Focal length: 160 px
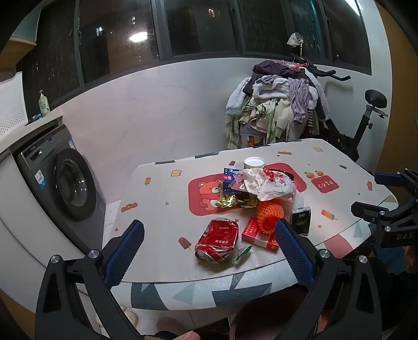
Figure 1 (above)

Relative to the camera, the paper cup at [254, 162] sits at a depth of 51.8cm.
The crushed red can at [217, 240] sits 32.7cm from the camera.
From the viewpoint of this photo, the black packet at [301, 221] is 31.0cm away.
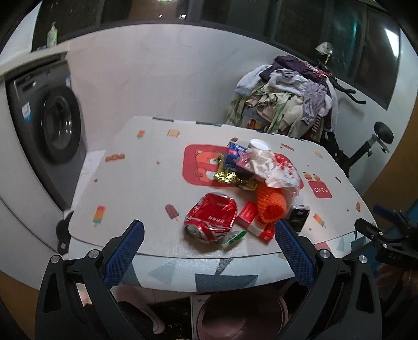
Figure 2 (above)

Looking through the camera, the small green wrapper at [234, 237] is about 28.4cm away.
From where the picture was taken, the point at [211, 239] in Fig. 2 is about 25.6cm away.
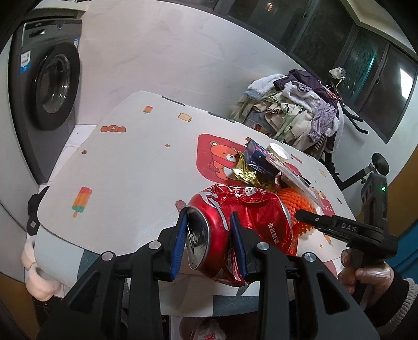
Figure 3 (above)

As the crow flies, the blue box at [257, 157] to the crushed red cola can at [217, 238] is 27.2cm.
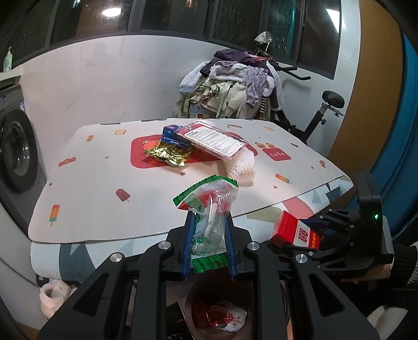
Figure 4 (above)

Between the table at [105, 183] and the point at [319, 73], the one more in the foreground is the table at [105, 183].
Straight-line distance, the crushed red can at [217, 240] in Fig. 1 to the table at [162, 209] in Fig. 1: 21.5cm.
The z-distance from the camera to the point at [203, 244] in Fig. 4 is 11.0cm.
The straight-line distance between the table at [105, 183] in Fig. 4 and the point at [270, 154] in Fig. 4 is 49.1cm.
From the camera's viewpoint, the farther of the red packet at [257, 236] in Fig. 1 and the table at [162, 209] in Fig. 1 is the table.
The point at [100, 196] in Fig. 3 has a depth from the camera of 20.5cm.
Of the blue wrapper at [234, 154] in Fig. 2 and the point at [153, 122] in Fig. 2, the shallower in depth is the blue wrapper at [234, 154] in Fig. 2.
